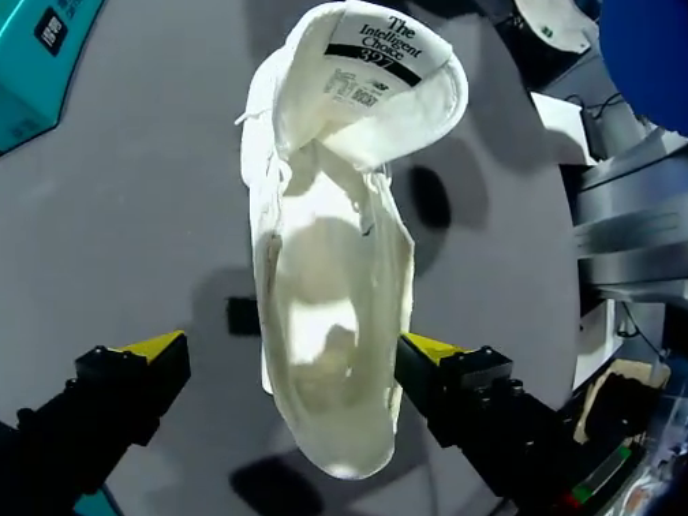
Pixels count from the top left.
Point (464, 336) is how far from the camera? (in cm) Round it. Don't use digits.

Twenty-five centimetres

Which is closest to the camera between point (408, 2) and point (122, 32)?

Point (122, 32)

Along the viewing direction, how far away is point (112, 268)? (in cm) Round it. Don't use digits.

Nineteen centimetres

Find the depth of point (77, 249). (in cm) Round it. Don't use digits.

Eighteen centimetres

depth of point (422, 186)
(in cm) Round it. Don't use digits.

Twenty-five centimetres

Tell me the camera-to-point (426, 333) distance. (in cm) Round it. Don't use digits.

Twenty-four centimetres

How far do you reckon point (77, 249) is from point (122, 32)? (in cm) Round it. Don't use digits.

Twenty-eight centimetres

